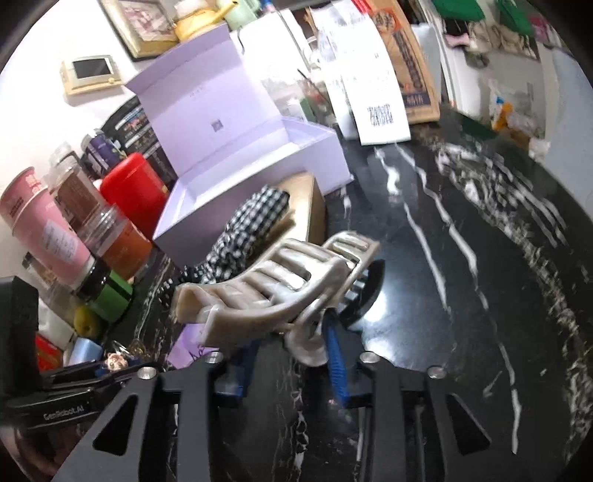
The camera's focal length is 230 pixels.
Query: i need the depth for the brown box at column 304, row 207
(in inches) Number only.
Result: 6.6
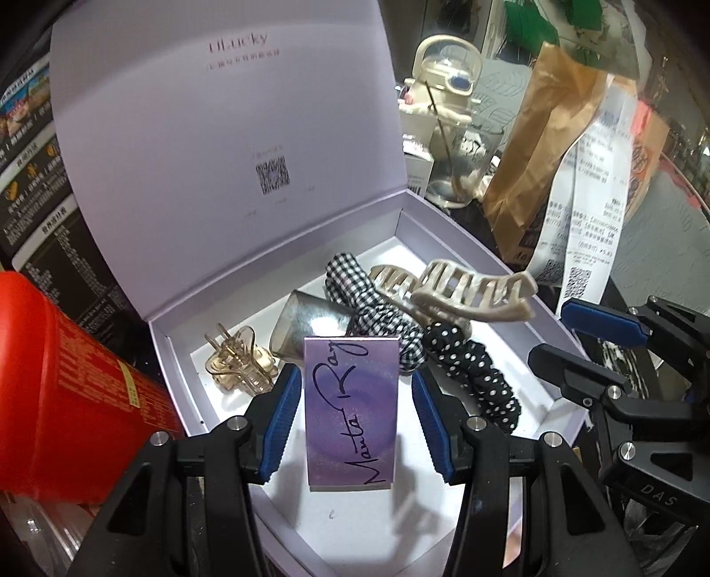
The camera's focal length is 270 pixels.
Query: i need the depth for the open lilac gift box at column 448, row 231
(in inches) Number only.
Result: 8.0
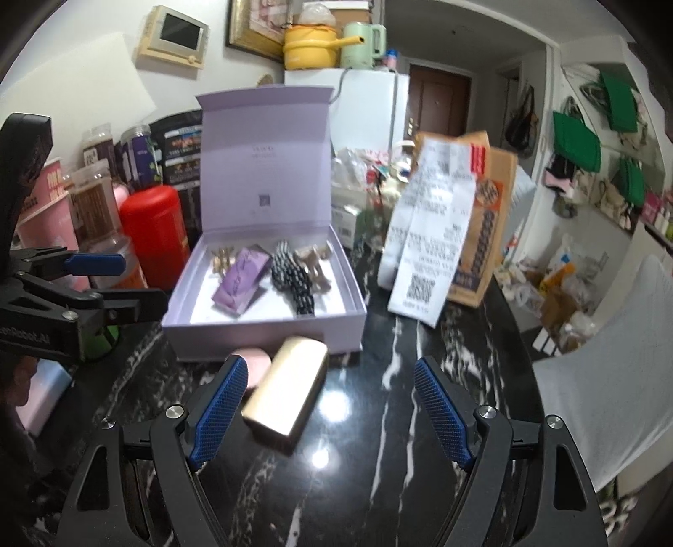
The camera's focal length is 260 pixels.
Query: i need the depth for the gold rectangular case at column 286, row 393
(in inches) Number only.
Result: 8.2
